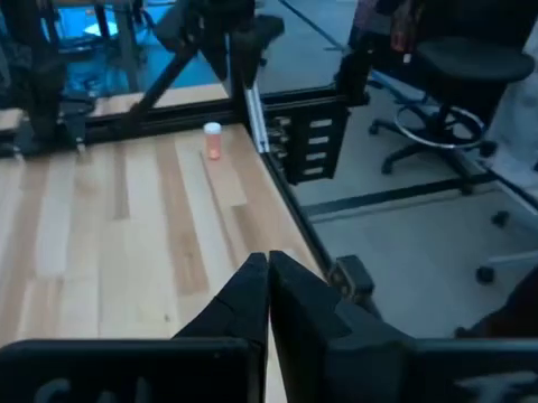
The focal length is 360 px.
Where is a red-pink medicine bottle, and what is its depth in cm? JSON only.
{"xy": [212, 128], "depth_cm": 60.7}
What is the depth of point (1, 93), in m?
2.276
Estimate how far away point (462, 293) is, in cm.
137.5
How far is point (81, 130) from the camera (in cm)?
66.9
